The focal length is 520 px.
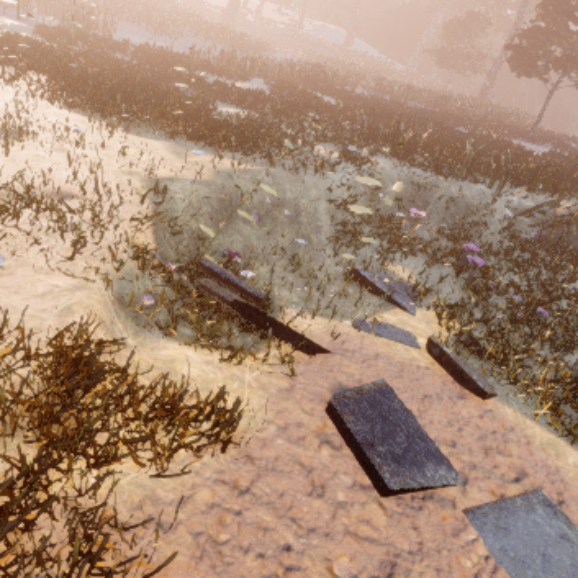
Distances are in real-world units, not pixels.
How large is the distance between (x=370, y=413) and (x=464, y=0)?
221 feet

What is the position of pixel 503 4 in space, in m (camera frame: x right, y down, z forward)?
(23.41, -31.30, 59.97)

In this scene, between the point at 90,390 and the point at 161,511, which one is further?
the point at 90,390

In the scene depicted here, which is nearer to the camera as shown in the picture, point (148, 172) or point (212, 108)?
point (148, 172)

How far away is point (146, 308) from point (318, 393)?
2349mm

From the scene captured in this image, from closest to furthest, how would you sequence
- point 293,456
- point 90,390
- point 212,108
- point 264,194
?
point 90,390, point 293,456, point 264,194, point 212,108

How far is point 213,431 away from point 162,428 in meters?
0.53

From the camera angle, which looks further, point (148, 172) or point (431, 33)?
point (431, 33)

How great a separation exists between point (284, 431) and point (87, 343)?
7.41 ft

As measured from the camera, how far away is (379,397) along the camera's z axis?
6.50 metres

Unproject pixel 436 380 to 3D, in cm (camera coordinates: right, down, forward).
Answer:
(199, 126, 727)

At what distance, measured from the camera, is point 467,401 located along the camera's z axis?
7.00 metres

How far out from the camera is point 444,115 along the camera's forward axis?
30907mm

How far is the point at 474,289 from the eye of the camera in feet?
32.8

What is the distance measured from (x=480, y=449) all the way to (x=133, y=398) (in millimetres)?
3984

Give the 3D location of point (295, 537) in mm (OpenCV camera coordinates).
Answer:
(44, 2115, 4407)

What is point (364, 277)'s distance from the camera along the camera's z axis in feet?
30.5

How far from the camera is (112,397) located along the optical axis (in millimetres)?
5037

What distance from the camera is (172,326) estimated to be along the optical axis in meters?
6.73

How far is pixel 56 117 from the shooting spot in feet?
35.9

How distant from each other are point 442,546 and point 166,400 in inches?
118

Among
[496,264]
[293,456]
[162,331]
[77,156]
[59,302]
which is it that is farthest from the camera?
[496,264]

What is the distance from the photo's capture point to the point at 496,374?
25.9 ft
